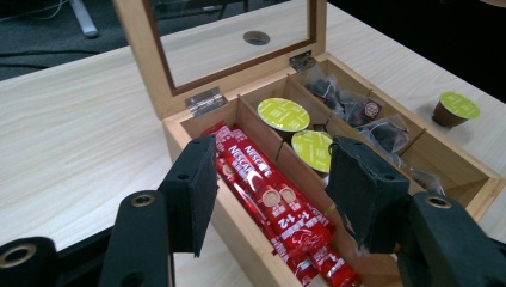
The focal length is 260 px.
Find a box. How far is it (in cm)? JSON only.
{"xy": [189, 73], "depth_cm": 24.5}
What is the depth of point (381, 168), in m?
0.080
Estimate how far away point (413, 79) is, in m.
0.446
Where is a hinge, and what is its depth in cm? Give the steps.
Location: (208, 101)
Edges: (189, 109), (220, 95)
Size in the image = sqrt((220 - 189)^2 + (109 - 95)^2) = 34 px
True size ≈ 3.5 cm
Depth = focal length * true size / size in the image = 260 * 3.5 / 34 = 26.8 cm
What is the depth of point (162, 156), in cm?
30.0
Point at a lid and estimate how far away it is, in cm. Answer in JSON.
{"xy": [203, 57], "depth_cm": 25.1}
